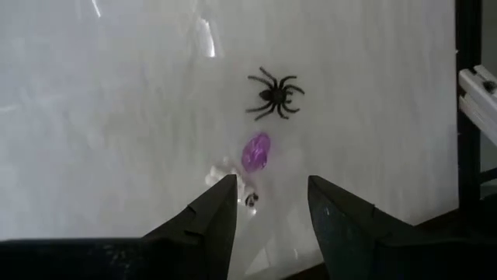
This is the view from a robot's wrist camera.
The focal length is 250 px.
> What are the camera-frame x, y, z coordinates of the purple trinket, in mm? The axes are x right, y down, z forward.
(3, 5, 150)
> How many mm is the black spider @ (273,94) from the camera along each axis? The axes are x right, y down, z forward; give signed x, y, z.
(13, -27, 144)
